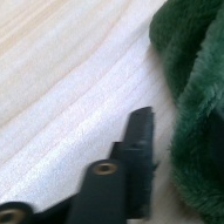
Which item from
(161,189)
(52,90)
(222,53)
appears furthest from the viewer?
(52,90)

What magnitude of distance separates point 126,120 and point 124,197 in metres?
0.072

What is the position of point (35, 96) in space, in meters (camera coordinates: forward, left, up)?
(0.141, 0.038, 0.008)

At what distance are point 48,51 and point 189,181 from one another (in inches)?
4.03

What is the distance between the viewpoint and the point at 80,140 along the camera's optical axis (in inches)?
5.17

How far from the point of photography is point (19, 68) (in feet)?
0.482

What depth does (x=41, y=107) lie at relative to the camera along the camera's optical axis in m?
0.139

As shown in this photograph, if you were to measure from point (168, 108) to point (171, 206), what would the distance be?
0.163 ft

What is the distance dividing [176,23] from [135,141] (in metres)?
0.073

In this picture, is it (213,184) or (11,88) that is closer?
(213,184)

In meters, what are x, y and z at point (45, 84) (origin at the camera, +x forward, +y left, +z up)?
(0.143, 0.034, 0.015)

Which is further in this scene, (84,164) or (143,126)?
(84,164)

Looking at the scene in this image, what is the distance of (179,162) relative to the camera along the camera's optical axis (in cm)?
11.1

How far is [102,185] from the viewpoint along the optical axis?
0.215ft

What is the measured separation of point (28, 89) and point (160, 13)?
0.261 feet

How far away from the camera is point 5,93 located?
0.469 feet

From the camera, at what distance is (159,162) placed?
124mm

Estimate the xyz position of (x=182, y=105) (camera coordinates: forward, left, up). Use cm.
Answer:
(8.9, -2.5, 0.2)

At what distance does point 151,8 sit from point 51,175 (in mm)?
110

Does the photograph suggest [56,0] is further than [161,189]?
Yes

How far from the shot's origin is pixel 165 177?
0.399 ft

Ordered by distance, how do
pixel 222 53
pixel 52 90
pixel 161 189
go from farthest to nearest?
1. pixel 52 90
2. pixel 161 189
3. pixel 222 53

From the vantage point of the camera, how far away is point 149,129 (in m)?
0.089
